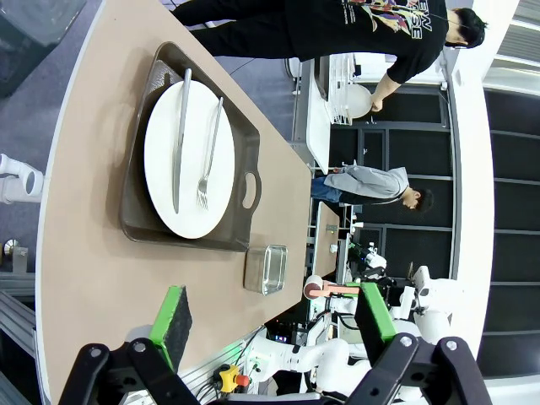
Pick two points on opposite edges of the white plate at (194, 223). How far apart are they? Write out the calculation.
True span ≈ 23.7 cm
Edge pixels: (189, 90), (189, 238)
Span in the image = 238 − 90 = 148 px
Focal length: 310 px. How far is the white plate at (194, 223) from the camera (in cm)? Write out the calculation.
Depth = focal length × true span ÷ span in the image = 310 × 23.7 ÷ 148 = 49.6 cm
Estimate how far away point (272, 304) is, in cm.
94.3
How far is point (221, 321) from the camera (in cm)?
63.1
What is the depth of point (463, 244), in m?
3.542
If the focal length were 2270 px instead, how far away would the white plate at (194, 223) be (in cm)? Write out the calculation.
Depth = focal length × true span ÷ span in the image = 2270 × 23.7 ÷ 148 = 363.5 cm
